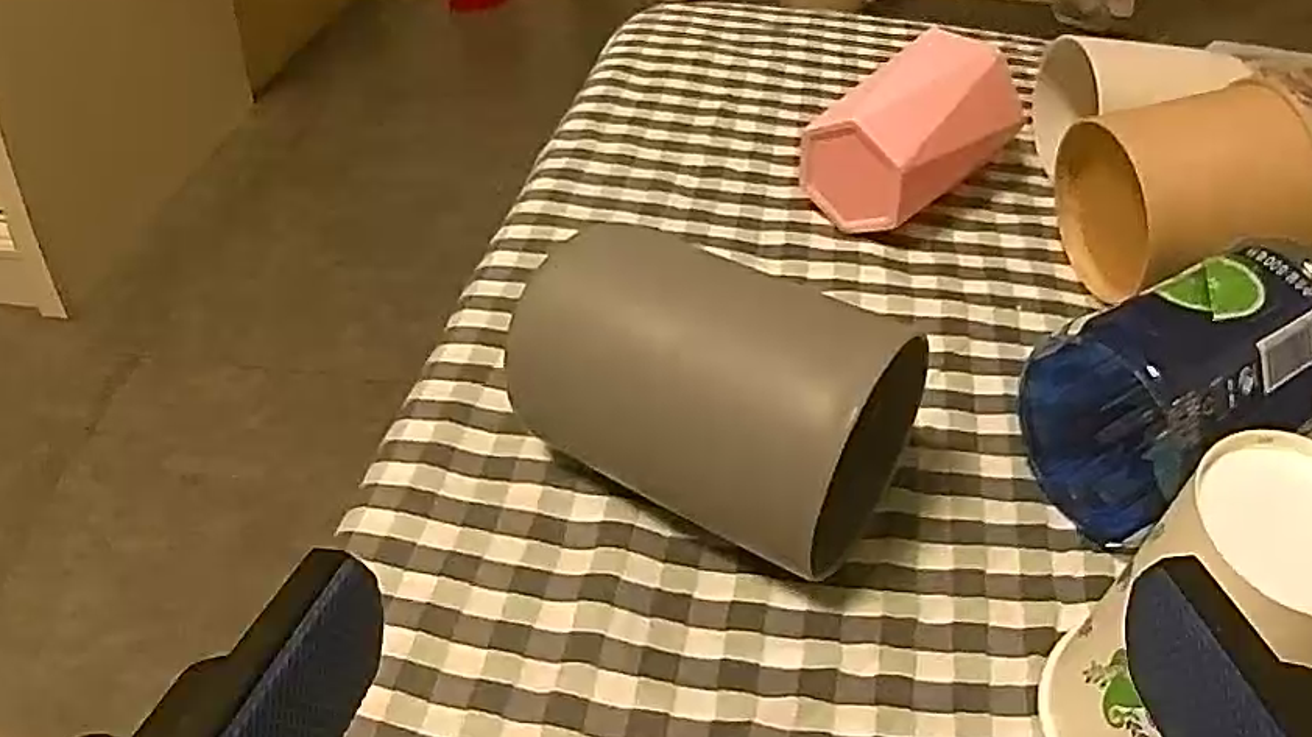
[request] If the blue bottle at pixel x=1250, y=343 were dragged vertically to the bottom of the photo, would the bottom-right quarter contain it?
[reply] Yes
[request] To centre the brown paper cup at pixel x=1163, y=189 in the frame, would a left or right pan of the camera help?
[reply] Right
